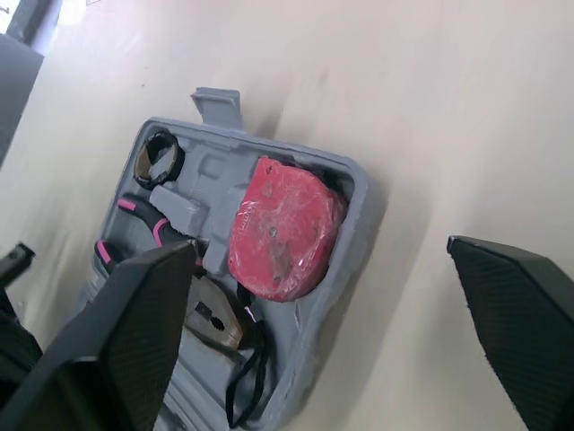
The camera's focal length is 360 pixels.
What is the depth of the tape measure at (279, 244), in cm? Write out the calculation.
Physical span ≈ 5.5 cm
Opposite edges: (261, 297), (306, 171)
Apparent span = √((306 - 261)² + (297 - 171)²) = 134 px
Depth = focal length · physical span / apparent span = 360 · 5.5 / 134 = 14.8 cm
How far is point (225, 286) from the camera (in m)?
0.179
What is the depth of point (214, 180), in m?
0.207
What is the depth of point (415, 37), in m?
0.157
